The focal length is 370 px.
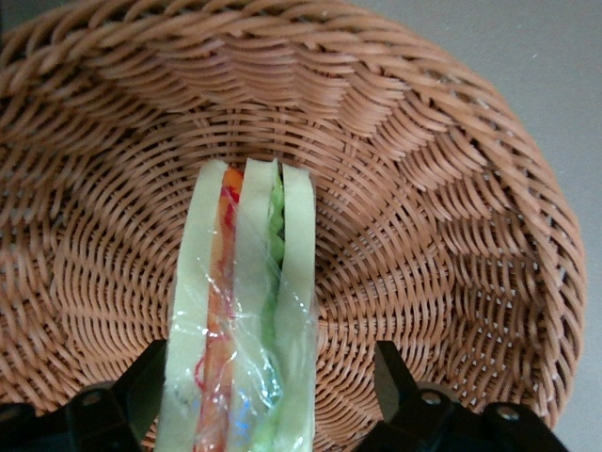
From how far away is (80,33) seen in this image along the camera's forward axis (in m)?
0.115

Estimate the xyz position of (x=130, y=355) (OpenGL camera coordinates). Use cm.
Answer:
(-10.0, -7.2, -21.0)

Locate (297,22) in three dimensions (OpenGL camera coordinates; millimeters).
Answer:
(-2, 66, -114)

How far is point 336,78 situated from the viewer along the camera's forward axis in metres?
0.132

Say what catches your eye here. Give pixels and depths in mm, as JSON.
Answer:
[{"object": "sandwich", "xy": [246, 312], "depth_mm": 126}, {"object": "basket floor", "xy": [423, 236], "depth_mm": 180}]

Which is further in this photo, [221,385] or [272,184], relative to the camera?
[272,184]

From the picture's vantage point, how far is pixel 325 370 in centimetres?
20.7

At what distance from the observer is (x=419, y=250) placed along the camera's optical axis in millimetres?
183

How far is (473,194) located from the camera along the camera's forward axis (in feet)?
0.480

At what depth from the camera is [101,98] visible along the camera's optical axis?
14.3 cm

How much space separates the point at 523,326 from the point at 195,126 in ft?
0.561

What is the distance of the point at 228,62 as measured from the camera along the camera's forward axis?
0.430 ft

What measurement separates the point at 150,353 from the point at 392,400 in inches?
3.48

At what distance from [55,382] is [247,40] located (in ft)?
0.692

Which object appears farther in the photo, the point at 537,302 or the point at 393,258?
the point at 393,258

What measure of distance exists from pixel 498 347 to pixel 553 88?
0.124m

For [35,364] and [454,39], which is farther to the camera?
[35,364]

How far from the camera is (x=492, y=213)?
0.147m
